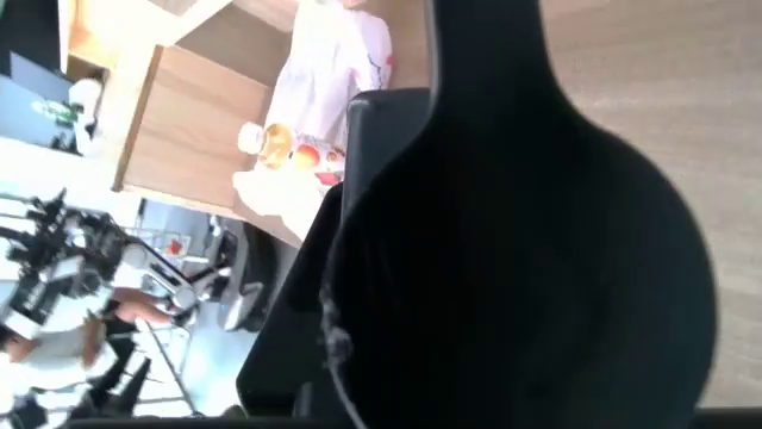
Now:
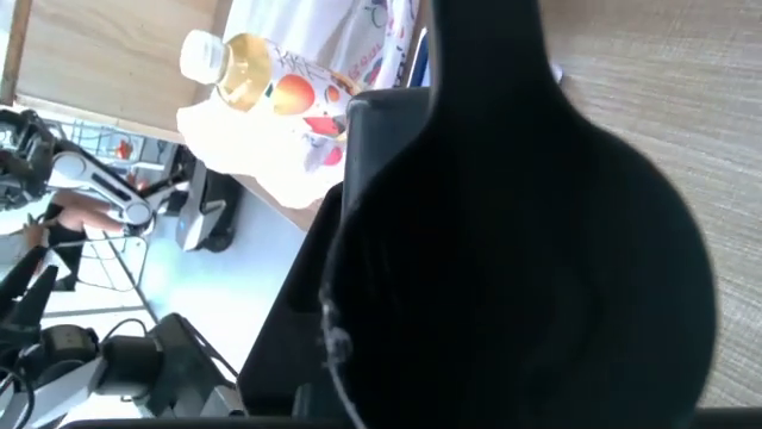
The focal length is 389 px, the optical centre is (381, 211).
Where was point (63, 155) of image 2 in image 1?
[131, 247]
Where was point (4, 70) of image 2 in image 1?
[117, 165]
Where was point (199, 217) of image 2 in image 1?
[239, 298]
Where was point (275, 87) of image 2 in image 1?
[294, 152]
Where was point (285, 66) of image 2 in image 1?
[300, 140]
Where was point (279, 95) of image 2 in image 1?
[297, 157]
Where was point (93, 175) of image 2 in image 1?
[151, 265]
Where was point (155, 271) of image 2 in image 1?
[196, 360]
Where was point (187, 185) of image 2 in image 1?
[229, 271]
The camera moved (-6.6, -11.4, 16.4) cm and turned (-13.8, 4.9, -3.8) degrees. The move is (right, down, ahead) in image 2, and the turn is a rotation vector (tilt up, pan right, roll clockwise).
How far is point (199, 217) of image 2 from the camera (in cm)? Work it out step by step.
Match in image 1: (239, 298)
Lens distortion: small
With the camera's turn undone = (239, 298) rotated by (13.8, -4.9, 3.8) degrees = (201, 194)
Shift in y = 194 - 217 = -23 px
Pixels from centre = 194 - 211 = -17 px
Depth = (focal length · move down - pixels from centre · move ahead) / shift = (389 · (-11.4) - (-17) · 16.4) / (-23) = (-4434.6 - (-278.8)) / (-23) = -4155.8 / (-23) = 180.7 cm
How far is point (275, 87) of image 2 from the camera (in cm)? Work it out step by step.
Match in image 1: (294, 152)
Lens distortion: small
With the camera's turn undone = (294, 152) rotated by (13.8, -4.9, 3.8) degrees = (258, 40)
Shift in y = 40 - 87 = -47 px
Pixels from centre = 40 - 211 = -171 px
Depth = (focal length · move down - pixels from centre · move ahead) / shift = (389 · (-11.4) - (-171) · 16.4) / (-47) = (-4434.6 - (-2804.4)) / (-47) = -1630.2 / (-47) = 34.7 cm
